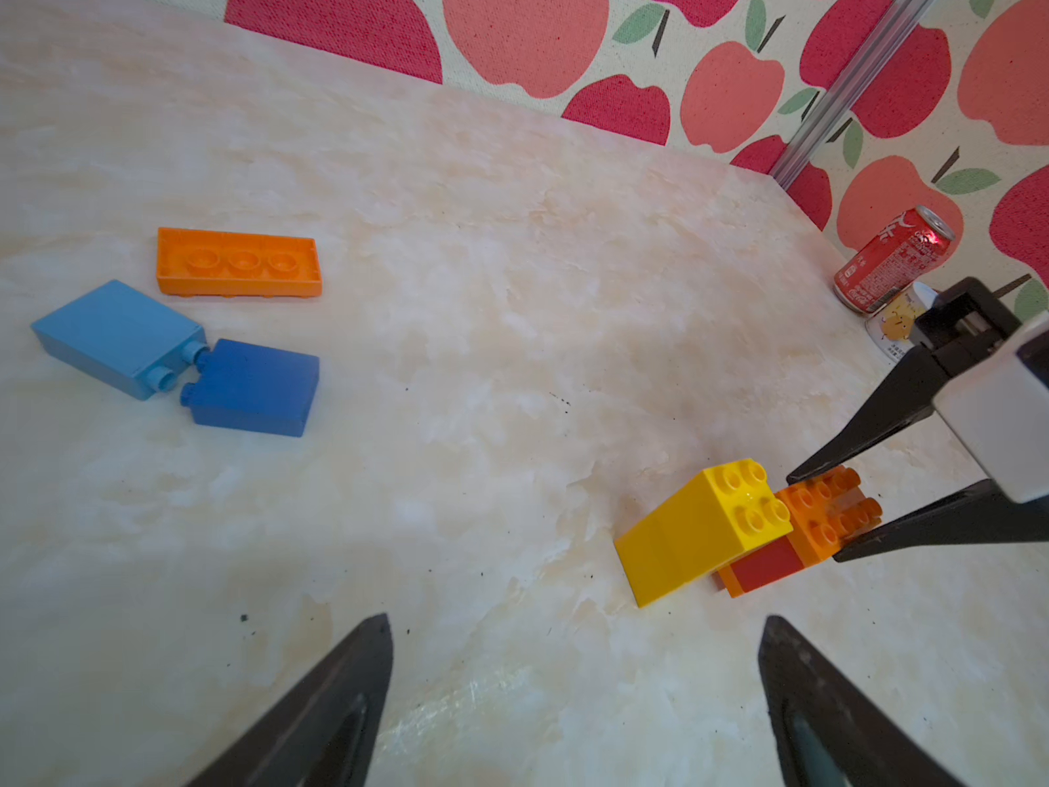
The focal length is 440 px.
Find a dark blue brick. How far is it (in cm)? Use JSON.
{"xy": [254, 388], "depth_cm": 18.2}
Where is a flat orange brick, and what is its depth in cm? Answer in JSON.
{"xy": [237, 263], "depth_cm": 21.5}
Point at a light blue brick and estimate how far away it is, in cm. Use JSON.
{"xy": [116, 336], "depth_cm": 17.1}
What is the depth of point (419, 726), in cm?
15.6
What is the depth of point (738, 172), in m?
0.69
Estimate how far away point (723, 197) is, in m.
0.60
